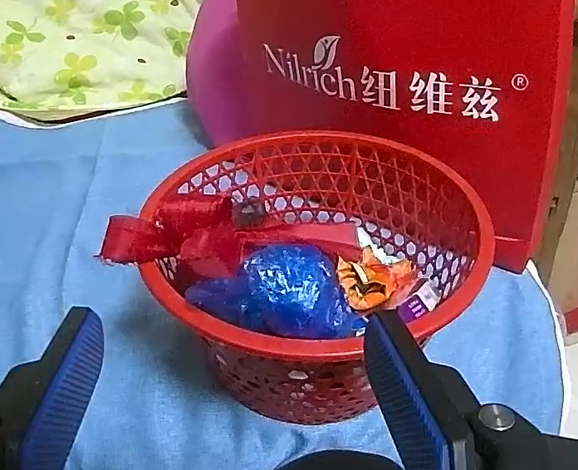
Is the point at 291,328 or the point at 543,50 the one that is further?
the point at 543,50

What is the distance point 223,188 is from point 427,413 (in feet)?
1.17

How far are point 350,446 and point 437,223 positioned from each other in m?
0.18

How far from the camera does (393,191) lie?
0.43m

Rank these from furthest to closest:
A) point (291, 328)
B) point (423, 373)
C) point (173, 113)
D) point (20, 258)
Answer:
point (173, 113)
point (20, 258)
point (291, 328)
point (423, 373)

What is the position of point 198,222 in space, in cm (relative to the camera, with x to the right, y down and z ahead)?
(-4.9, -0.6, 27.3)

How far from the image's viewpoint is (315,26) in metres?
0.43

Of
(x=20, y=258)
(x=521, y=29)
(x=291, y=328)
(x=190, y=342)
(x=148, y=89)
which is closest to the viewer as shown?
(x=291, y=328)

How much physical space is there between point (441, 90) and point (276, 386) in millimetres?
268

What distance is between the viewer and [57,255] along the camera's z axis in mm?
536

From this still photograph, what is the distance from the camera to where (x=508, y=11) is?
33.6 centimetres

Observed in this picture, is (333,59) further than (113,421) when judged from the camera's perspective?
Yes

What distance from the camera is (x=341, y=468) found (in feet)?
1.06

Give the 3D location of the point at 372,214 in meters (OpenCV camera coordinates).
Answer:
(0.074, -0.017, 0.449)

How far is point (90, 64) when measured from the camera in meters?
1.02

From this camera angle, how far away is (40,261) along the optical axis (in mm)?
531

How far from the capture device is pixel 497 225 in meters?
0.46

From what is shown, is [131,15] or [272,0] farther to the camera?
[131,15]

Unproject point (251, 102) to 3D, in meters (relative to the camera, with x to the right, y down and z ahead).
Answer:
(-0.043, -0.155, 0.584)

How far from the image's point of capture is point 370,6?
0.38m

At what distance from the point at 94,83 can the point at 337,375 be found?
0.95 meters

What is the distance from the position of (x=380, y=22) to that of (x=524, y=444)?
376 mm

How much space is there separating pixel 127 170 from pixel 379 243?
1.355 feet
